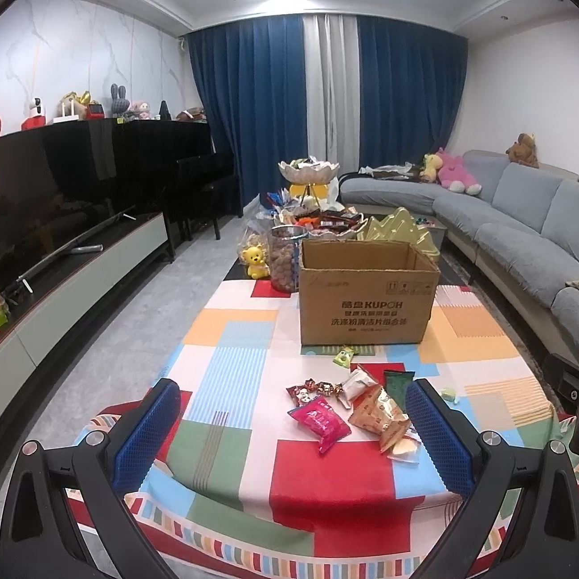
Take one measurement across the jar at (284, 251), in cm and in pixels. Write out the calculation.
Actual size ≈ 16.1 cm
Edge pixels: (278, 289), (290, 225)
Size in the image = sqrt((290 - 278)^2 + (289 - 225)^2) = 65 px
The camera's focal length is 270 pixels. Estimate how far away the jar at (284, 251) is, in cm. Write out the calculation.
Distance from the camera = focal length * actual size / size in the image = 270 * 16.1 / 65 = 66.9 cm
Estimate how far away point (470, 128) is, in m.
2.135
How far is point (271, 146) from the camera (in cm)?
245.0
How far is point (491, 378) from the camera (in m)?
0.386
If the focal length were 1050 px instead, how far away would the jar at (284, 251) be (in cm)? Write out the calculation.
Distance from the camera = focal length * actual size / size in the image = 1050 * 16.1 / 65 = 260.1 cm
